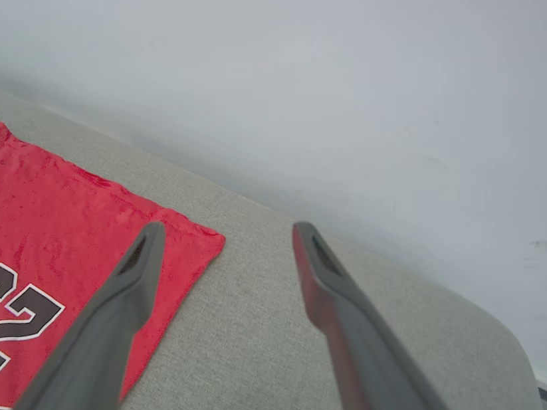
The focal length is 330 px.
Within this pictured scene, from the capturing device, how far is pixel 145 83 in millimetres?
530

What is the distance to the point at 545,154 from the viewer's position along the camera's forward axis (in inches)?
16.32

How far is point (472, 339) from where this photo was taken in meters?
0.384

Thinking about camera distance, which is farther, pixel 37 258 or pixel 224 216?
pixel 224 216

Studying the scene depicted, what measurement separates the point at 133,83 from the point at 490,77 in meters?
0.506

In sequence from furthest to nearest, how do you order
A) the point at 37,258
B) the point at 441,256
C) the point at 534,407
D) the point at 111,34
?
the point at 441,256 > the point at 111,34 > the point at 534,407 > the point at 37,258

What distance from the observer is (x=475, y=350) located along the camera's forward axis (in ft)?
1.228

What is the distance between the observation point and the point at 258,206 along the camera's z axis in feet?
1.414

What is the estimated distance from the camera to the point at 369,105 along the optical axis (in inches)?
17.41

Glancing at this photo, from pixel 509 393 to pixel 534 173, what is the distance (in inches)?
10.08

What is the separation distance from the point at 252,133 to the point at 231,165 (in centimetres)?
8.4

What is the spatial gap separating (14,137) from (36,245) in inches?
7.58

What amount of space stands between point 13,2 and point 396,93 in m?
0.657

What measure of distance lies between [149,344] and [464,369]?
0.318m

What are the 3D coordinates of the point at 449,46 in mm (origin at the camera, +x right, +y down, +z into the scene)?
(188, -171, 377)

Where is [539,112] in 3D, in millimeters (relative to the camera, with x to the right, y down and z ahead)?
(289, -101, 389)

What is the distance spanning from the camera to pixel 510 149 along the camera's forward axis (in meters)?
0.424

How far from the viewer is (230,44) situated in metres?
0.445

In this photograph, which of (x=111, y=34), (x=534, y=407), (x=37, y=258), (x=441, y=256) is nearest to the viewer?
(x=37, y=258)

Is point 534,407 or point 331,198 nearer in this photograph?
point 534,407

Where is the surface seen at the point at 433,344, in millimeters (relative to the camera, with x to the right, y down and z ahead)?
(167, 147, 359)

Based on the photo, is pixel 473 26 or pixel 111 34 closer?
pixel 473 26

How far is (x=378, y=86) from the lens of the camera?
1.395 ft
